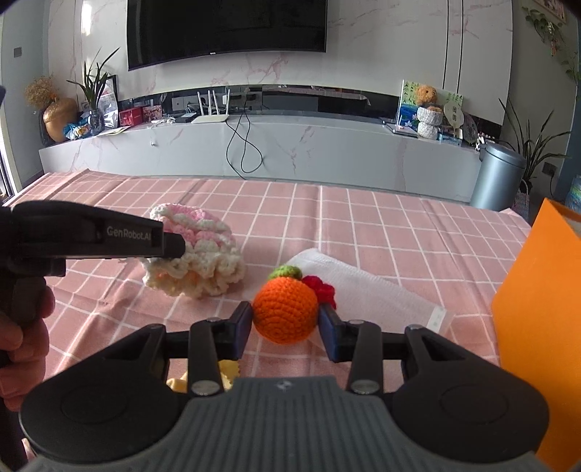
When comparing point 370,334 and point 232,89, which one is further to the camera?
point 232,89

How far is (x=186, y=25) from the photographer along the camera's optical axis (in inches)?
41.84

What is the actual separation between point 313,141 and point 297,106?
1.046ft

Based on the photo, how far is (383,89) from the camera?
1267 mm

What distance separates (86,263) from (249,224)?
0.20m

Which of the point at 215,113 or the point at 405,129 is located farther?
the point at 215,113

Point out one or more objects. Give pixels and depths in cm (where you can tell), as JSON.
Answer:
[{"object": "orange box", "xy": [541, 323]}, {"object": "orange crochet ball", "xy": [285, 314], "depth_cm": 11.7}, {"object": "white folded cloth", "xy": [363, 287], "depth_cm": 21.3}]

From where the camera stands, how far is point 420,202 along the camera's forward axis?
1.205 ft

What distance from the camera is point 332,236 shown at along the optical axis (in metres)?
0.29

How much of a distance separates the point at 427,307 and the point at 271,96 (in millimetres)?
1505

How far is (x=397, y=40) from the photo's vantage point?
1.07m

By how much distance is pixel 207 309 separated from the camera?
0.675 feet

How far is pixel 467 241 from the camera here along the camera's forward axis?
0.29m

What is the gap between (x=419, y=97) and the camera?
1.18m

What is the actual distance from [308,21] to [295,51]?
0.684 feet

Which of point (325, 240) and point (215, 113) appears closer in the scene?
point (325, 240)

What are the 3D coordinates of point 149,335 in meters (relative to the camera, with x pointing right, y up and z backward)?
(-0.044, -0.029, -0.077)

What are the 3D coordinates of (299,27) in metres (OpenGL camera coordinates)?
(0.067, 1.091, -1.048)
